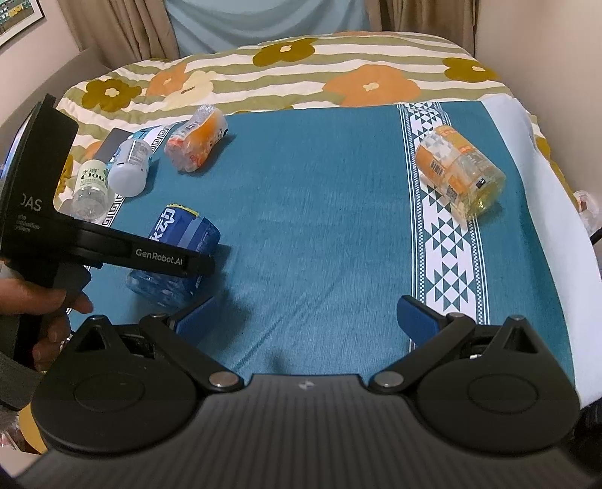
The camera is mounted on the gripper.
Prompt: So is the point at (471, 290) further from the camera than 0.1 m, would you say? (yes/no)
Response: Yes.

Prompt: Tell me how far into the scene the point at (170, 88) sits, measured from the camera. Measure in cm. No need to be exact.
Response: 104 cm.

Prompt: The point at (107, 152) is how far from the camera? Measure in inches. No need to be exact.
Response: 26 in.

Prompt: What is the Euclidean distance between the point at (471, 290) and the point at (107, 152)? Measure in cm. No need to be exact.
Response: 90 cm.

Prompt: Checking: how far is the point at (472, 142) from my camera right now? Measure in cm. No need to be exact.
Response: 30 cm.

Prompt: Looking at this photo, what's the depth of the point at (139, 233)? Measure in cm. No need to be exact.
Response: 32 cm.

